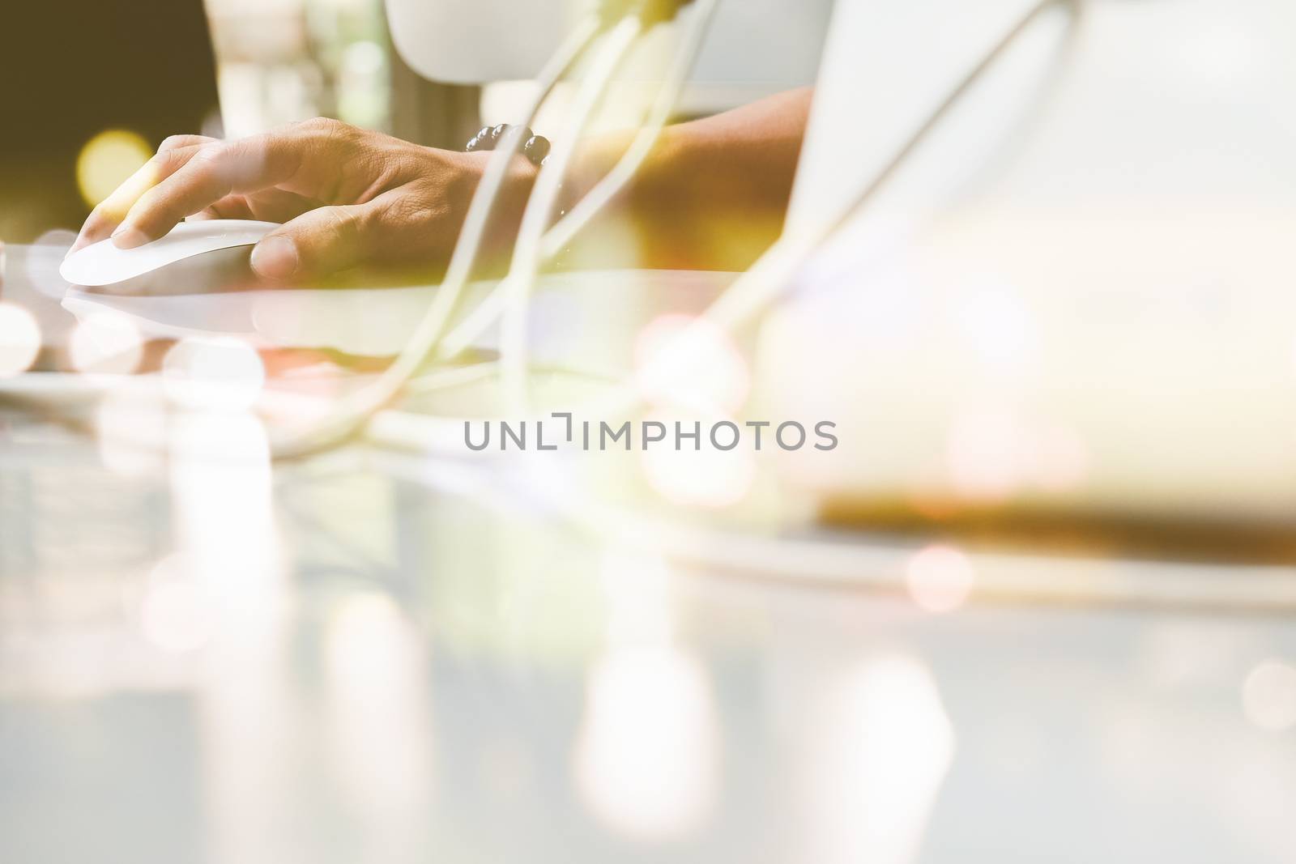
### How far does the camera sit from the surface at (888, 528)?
35.5 cm

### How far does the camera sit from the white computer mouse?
53.9 cm

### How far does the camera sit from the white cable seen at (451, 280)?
42.5 cm

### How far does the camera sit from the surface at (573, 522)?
38.2 cm

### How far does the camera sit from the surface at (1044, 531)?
34.8 cm

